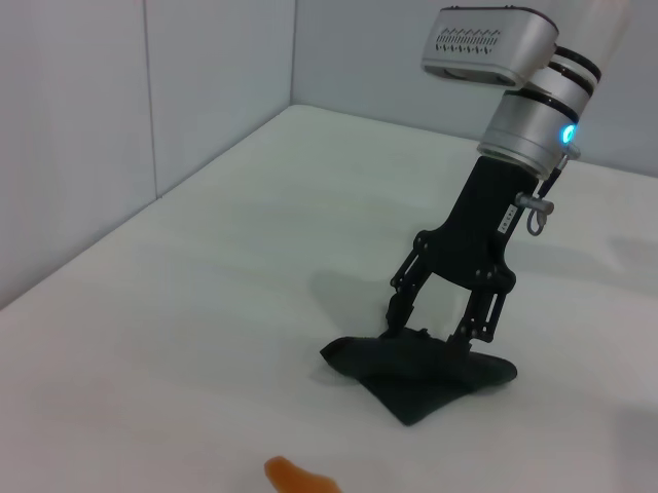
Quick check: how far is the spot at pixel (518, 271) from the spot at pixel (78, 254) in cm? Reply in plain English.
About 45.3 centimetres apart.
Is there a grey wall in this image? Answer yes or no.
Yes.
